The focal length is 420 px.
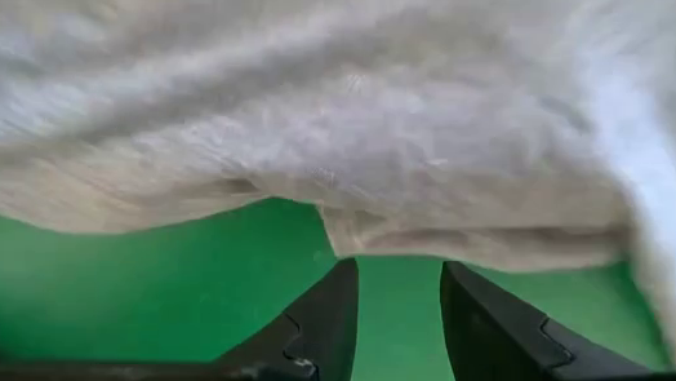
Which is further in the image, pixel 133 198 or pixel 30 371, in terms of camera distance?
pixel 133 198

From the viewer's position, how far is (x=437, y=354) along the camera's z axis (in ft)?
0.510

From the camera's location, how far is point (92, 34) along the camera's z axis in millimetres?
122

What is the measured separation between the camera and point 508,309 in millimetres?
73

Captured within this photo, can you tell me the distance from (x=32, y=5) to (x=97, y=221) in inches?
2.55

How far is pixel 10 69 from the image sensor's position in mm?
126

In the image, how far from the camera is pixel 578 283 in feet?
0.475

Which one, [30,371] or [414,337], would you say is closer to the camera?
[30,371]

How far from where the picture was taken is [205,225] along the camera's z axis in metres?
0.144

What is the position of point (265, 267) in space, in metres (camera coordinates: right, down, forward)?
(-0.026, 0.027, 0.147)

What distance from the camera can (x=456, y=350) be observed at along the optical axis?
8.6 cm

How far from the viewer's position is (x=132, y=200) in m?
0.132

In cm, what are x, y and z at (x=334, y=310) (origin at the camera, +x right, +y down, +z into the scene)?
(-0.1, 2.2, 7.5)

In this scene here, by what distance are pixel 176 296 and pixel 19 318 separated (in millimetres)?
62

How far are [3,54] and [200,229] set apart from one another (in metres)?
0.075

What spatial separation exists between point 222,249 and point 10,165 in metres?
0.070

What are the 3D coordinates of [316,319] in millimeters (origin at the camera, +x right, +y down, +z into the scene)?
(-4, 22, 71)

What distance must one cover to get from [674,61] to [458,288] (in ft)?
0.336

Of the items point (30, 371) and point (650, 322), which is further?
point (650, 322)

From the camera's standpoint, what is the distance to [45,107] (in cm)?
12.6

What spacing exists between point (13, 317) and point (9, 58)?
0.096 metres
